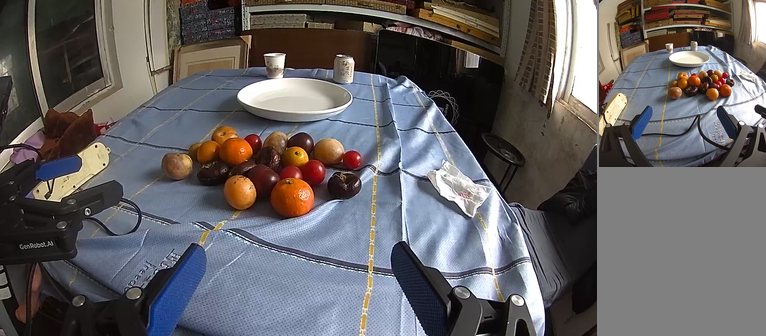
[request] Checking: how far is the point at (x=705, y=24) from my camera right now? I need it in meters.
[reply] 1.170 metres
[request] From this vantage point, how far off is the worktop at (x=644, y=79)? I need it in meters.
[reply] 0.365 metres
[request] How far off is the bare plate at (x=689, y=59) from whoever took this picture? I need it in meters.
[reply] 0.524 metres
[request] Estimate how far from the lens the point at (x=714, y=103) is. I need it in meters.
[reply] 0.229 metres
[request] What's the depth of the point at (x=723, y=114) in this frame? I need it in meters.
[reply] 0.084 metres
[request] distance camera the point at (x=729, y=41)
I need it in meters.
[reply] 1.326 metres
